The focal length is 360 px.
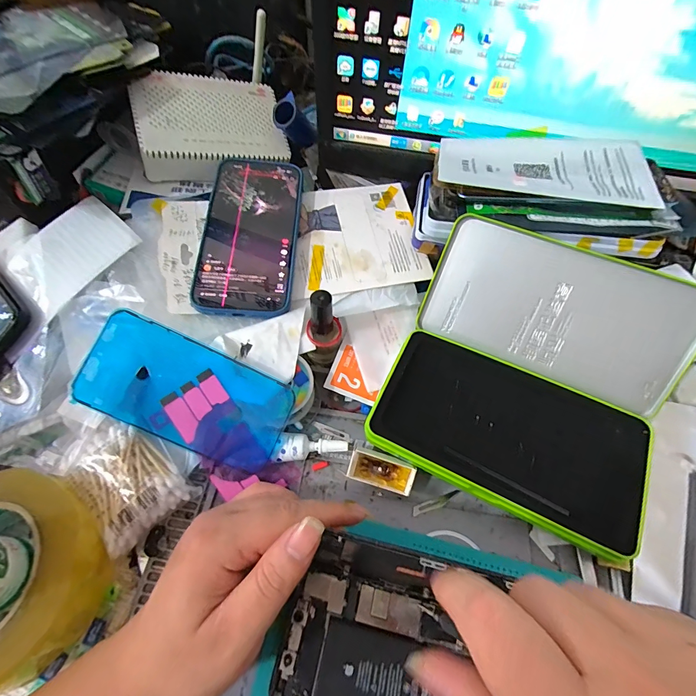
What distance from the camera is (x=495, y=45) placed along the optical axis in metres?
0.273

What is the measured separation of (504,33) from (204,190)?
0.287m

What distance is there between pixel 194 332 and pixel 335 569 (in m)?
0.204

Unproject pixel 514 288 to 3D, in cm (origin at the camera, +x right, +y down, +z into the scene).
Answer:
(13.4, -4.8, 28.9)

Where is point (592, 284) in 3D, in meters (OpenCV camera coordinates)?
(0.185, -0.048, 0.272)

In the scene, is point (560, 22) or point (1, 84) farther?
point (1, 84)

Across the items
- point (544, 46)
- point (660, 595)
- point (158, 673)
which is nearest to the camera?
point (158, 673)

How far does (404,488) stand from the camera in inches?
10.43

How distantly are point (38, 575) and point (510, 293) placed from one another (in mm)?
366

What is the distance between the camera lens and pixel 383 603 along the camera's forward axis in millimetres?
228

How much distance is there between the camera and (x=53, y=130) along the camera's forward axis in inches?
11.83

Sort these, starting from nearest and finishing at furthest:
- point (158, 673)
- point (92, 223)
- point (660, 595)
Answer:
1. point (158, 673)
2. point (660, 595)
3. point (92, 223)

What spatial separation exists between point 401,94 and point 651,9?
0.568ft

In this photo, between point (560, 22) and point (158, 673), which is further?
point (560, 22)

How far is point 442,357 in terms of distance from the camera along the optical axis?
29.9cm

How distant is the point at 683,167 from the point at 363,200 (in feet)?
0.957

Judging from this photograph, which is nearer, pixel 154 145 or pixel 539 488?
pixel 539 488

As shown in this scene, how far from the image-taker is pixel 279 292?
301 millimetres

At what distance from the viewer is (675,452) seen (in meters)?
0.265

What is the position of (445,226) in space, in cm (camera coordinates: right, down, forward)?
(8.1, -10.2, 30.1)

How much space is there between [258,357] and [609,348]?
27.3cm

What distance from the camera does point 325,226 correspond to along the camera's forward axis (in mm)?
344

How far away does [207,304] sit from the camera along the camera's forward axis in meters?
0.291
